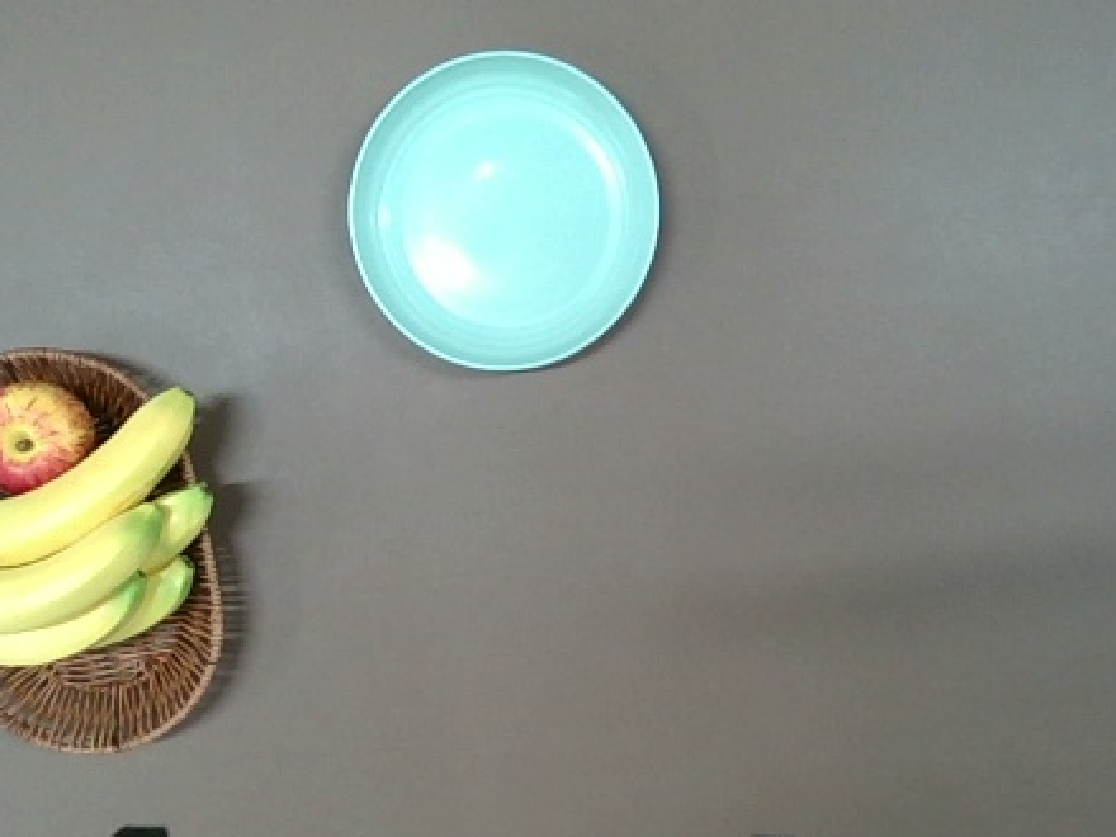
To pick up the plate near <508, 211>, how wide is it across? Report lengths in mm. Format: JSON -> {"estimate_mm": 200}
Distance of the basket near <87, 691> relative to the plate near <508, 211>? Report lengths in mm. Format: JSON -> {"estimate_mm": 448}
